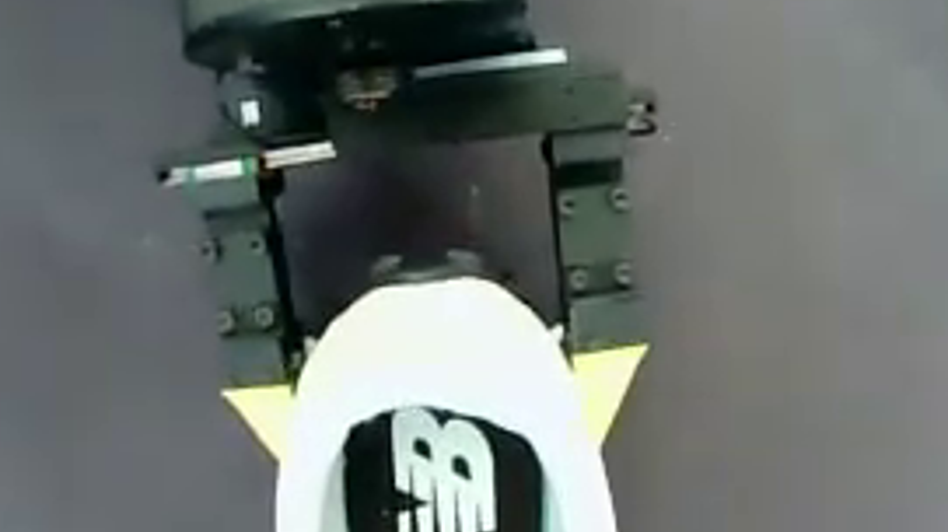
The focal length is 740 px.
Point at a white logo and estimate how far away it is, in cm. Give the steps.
Position in the image: (442, 456)
Endpoints: (404, 495), (494, 495)
Apparent span = 494 - 404 = 90 px
True span ≈ 2.6 cm
Distance from the camera = focal length * true span / apparent span = 740 * 2.6 / 90 = 21.4 cm
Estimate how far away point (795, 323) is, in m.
0.259
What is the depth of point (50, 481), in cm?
24.9
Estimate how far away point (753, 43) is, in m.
0.267
